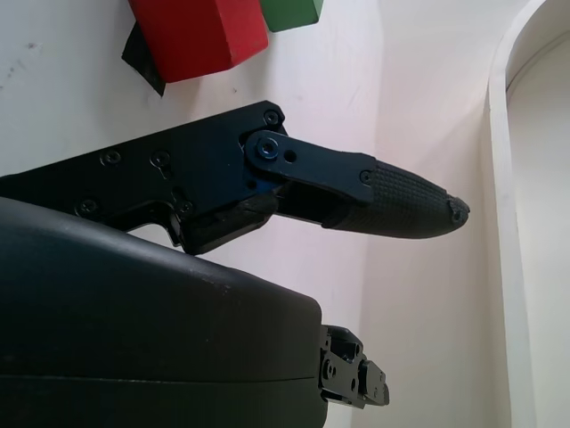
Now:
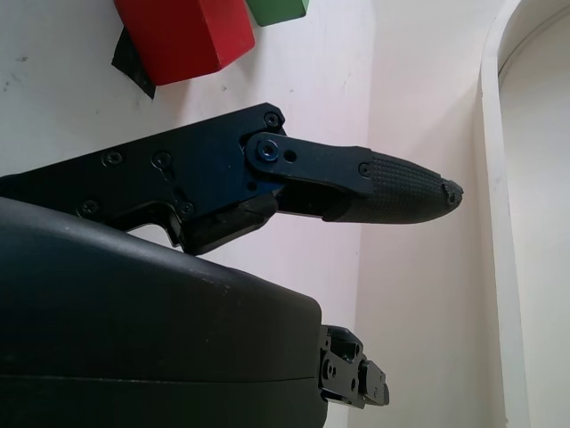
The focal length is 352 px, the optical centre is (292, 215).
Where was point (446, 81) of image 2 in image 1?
[454, 97]
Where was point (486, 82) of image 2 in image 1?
[495, 98]
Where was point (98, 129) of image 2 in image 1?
[104, 123]
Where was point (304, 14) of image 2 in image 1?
[316, 21]
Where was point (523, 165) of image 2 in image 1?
[530, 183]
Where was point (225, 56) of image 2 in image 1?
[238, 53]
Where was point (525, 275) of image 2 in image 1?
[532, 295]
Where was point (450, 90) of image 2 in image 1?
[457, 106]
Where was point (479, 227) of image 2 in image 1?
[486, 244]
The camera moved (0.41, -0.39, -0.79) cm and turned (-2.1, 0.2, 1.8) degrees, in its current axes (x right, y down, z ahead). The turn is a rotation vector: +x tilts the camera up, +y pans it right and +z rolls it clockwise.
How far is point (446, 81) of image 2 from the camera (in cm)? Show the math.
Same point in image 1: (454, 97)
Lens distortion: small
Corrected for the turn = (454, 97) rotated by (2.1, -0.2, -1.8) degrees = (451, 78)
Parallax in x = 451 - 446 = 5 px, too small to triangulate
Depth by eye: about 69.4 cm
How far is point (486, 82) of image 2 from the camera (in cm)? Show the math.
Same point in image 1: (495, 98)
Lens distortion: small
Corrected for the turn = (495, 98) rotated by (2.1, -0.2, -1.8) degrees = (492, 77)
Parallax in x = 492 - 486 = 6 px, too small to triangulate
Depth by eye: about 56.7 cm
